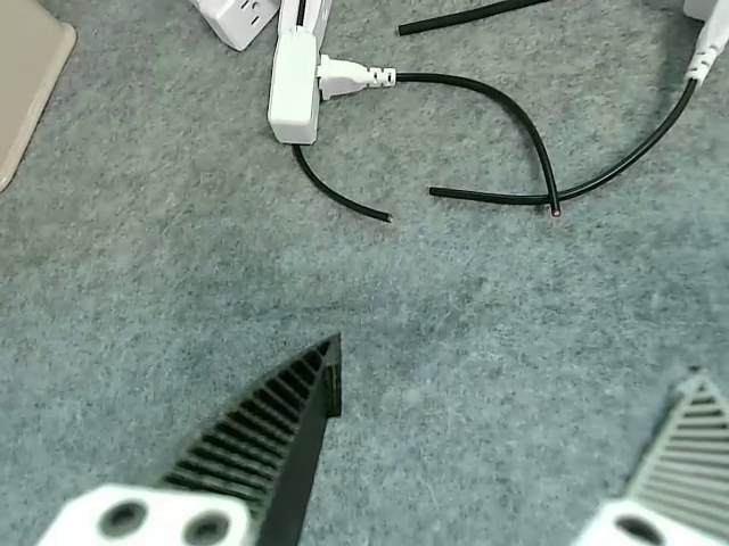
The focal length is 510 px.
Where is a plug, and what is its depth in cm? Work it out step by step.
Location: (351, 77)
Endpoints: (319, 77), (395, 77)
Span in pixels = 395 − 319 = 76 px
Real span ≈ 3.9 cm
Distance from the camera = focal length × real span / span in pixels = 510 × 3.9 / 76 = 26.2 cm
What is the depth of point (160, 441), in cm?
24.0
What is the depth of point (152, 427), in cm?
24.4
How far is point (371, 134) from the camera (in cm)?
26.2
